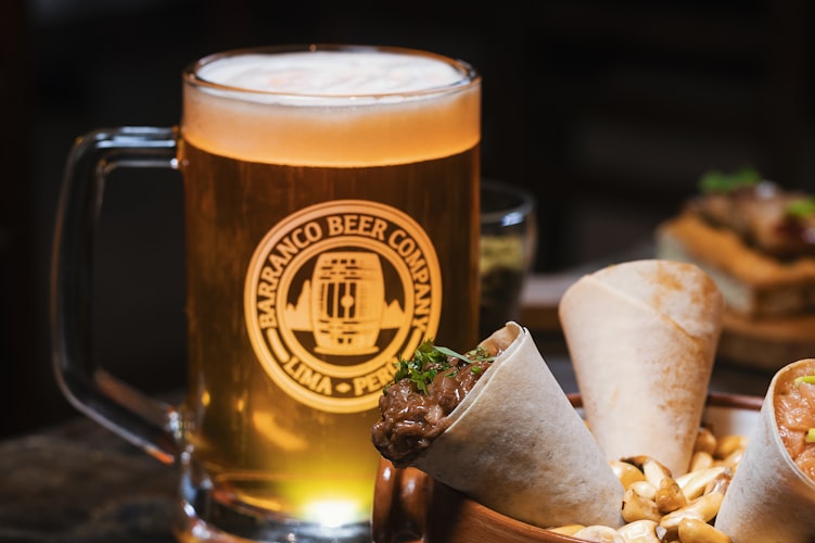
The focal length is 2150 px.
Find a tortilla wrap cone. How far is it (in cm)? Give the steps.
Position in the image: (642, 355)
Edges: (638, 262), (649, 455)
Size in pixels = √((649 − 638)² + (455 − 262)²) = 193 px
Actual size ≈ 5.4 cm
Depth = focal length × actual size ÷ size in pixels = 2150 × 5.4 ÷ 193 = 60.2 cm
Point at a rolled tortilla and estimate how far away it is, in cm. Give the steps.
Position in the image: (525, 444)
Edges: (473, 388), (608, 525)
Size in pixels = √((608 − 473)² + (525 − 388)²) = 192 px
Actual size ≈ 4.8 cm
Depth = focal length × actual size ÷ size in pixels = 2150 × 4.8 ÷ 192 = 53.8 cm
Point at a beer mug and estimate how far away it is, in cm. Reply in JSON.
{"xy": [291, 289], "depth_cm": 60.6}
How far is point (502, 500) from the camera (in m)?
0.550
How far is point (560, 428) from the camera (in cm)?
54.8
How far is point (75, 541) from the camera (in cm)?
67.5
